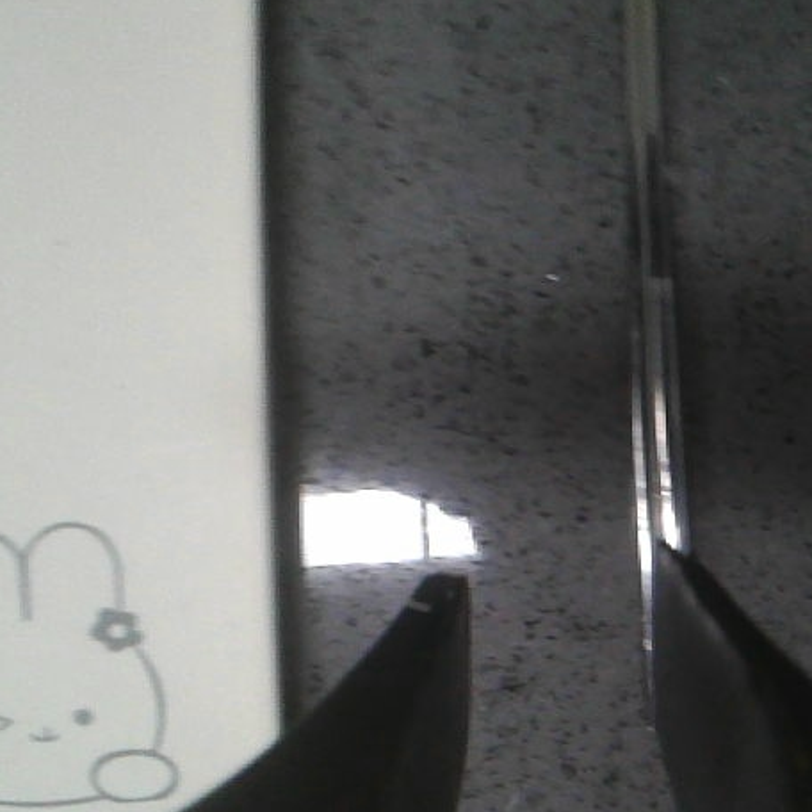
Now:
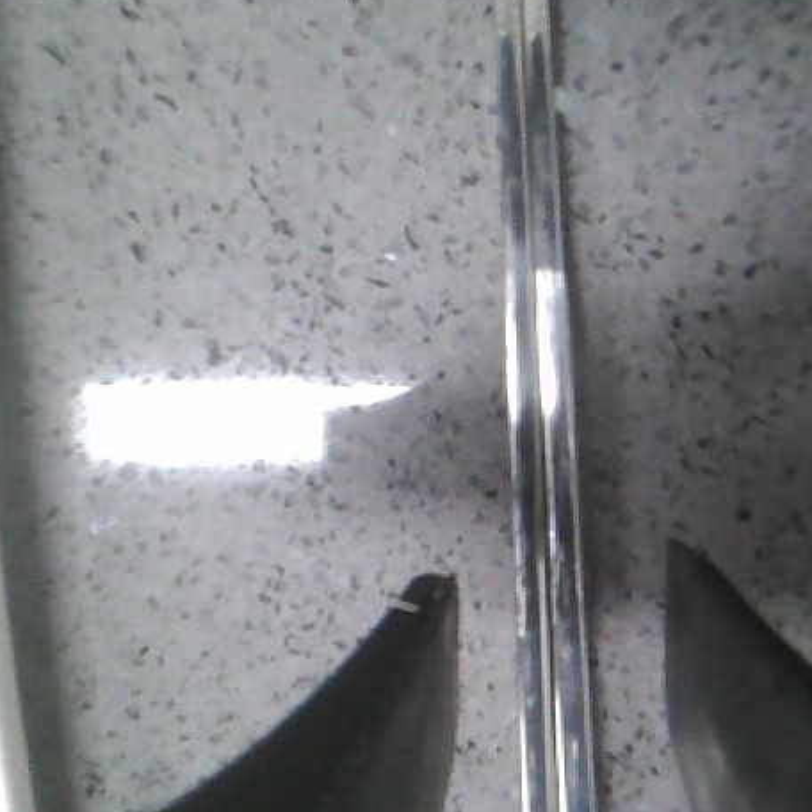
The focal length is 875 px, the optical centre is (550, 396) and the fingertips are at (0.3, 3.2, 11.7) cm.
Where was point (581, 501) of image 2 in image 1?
[679, 439]
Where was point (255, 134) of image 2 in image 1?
[461, 200]
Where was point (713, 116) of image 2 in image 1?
[762, 177]
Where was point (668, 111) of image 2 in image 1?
[734, 175]
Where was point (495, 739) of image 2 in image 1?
[621, 618]
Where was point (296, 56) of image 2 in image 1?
[491, 149]
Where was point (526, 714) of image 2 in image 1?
[642, 597]
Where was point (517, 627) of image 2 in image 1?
[636, 533]
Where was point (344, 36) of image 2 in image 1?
[525, 136]
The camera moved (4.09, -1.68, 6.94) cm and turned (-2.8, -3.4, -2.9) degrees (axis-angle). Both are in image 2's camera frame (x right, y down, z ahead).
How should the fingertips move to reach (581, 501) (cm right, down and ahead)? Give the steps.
Same point in image 1: (679, 439)
Lens distortion: small
Corrected for the turn = (679, 439) rotated by (2.8, 3.4, 2.9) degrees = (731, 404)
Parallax in x = 731 - 581 = 150 px
Pixels from centre = 731 - 550 = 181 px
Depth = (focal length × move right - pixels from centre × move ahead) / parallax = (875 × 4.09 - 181 × 6.94) / 150 = (3578.75 - 1256.14) / 150 = 2322.61 / 150 = 15.5 cm
Right of the camera = (x - centre x) × depth / focal length = (581 - 550) × 15.5 / 875 = 0.5 cm
Down from the camera = (y - centre y) × depth / focal length = (501 - 396) × 15.5 / 875 = 1.9 cm
Offset = (right, down, depth) - fingertips = (0.5, 1.9, 15.5) - (0.3, 3.2, 11.7) = (0.2, -1.3, 3.8) cm
Between the fingers? no
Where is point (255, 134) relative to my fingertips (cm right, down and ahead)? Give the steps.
Same point in image 1: (461, 200)
Lens distortion: small
Corrected for the turn = (461, 200) rotated by (2.8, 3.4, 2.9) degrees = (524, 152)
Parallax in x = 524 - 255 = 269 px
Pixels from centre = 524 - 550 = -26 px
Depth = (focal length × move right - pixels from centre × move ahead) / parallax = (875 × 4.09 - (-26) × 6.94) / 269 = (3578.75 - (-180.44)) / 269 = 3759.19 / 269 = 14.0 cm
Right of the camera = (x - centre x) × depth / focal length = (255 - 550) × 14.0 / 875 = -4.7 cm
Down from the camera = (y - centre y) × depth / focal length = (134 - 396) × 14.0 / 875 = -4.2 cm
Offset = (right, down, depth) - fingertips = (-4.7, -4.2, 14.0) - (0.3, 3.2, 11.7) = (-5.0, -7.4, 2.3) cm
Between the fingers? no
